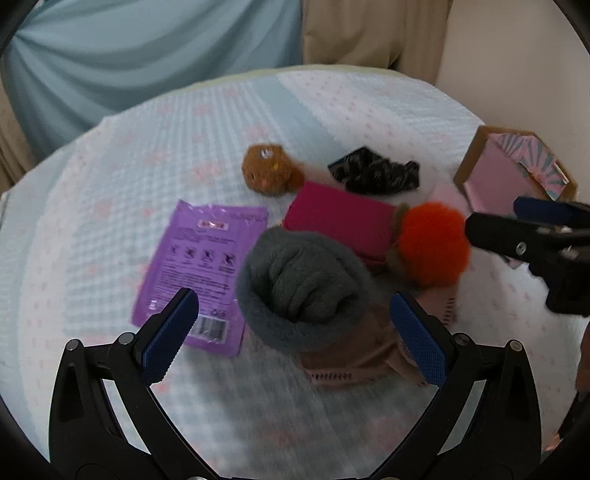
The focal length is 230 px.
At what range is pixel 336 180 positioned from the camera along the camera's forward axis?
0.904ft

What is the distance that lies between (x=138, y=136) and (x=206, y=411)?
504mm

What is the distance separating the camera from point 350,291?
0.436 ft

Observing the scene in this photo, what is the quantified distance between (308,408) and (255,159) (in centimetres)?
26.0

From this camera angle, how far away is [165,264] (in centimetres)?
20.8

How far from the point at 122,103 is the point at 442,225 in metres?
0.966

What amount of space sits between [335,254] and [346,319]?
0.043 meters

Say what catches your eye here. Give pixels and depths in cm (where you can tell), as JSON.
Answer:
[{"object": "black scrunchie", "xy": [374, 172], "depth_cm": 24.2}, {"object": "magenta folded cloth", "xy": [339, 222]}, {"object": "orange pompom", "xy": [433, 244], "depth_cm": 15.2}, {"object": "brown plush ball", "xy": [267, 170], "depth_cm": 25.1}, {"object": "purple flat packet", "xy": [201, 270], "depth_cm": 20.6}, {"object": "beige lace cloth", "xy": [350, 355]}]

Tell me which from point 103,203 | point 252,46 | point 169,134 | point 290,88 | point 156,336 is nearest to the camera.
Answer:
point 156,336

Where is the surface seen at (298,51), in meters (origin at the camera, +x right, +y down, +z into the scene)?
(0.017, -0.698, 0.682)

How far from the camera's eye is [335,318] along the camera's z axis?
0.131 meters

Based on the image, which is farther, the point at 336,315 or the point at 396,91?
the point at 396,91

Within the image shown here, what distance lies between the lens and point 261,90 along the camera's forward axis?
1.557ft

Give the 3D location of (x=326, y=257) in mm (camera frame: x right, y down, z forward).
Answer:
(20, 16, 140)

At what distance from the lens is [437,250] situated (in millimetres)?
150

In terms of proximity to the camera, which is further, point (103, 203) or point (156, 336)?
point (103, 203)

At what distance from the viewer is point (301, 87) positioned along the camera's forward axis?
1.593 feet

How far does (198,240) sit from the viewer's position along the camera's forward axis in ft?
0.744
